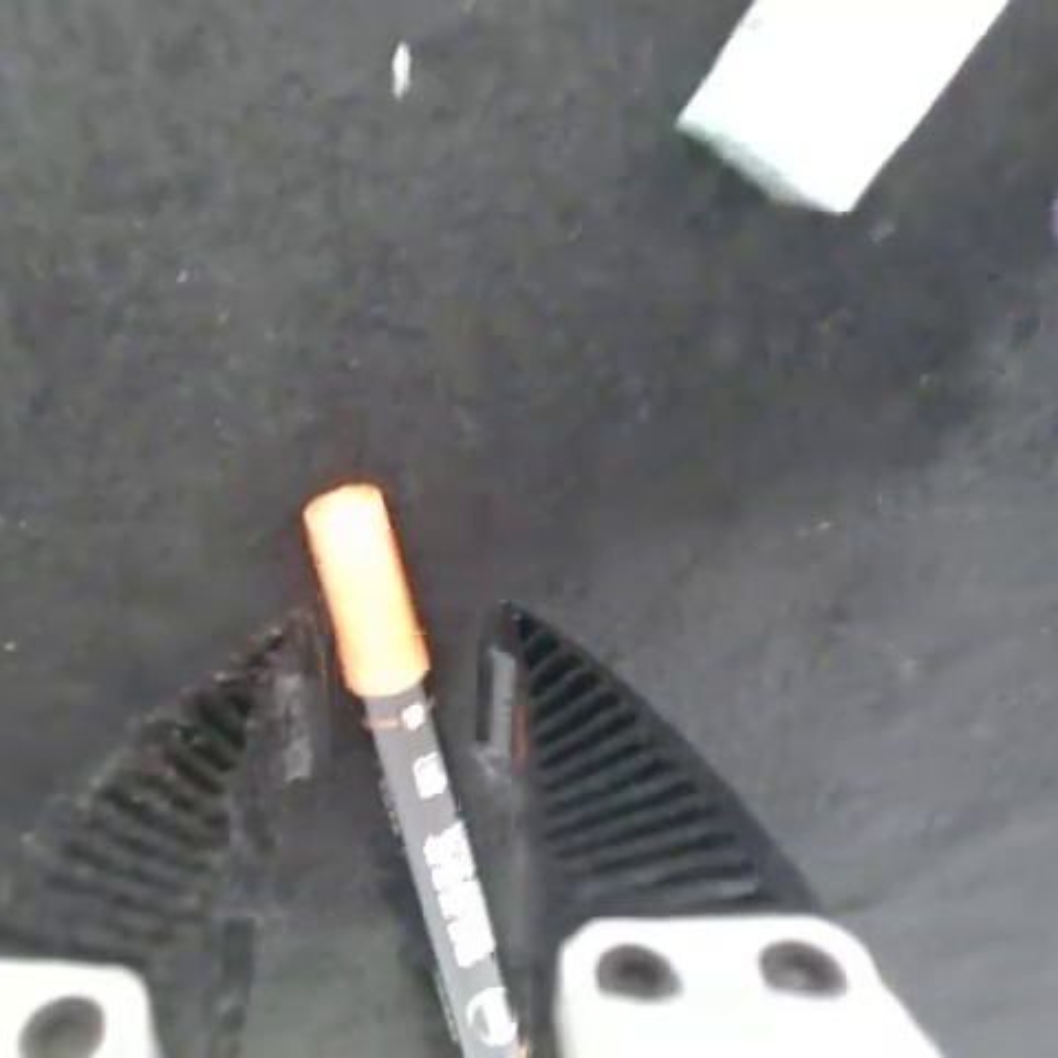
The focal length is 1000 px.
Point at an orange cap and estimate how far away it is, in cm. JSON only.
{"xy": [362, 583], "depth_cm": 12.5}
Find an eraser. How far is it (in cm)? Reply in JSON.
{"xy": [840, 91], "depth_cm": 9.8}
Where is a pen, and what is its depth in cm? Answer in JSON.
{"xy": [428, 838], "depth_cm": 13.6}
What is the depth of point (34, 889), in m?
0.087
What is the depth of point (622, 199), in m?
0.120
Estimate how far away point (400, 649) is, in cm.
12.8
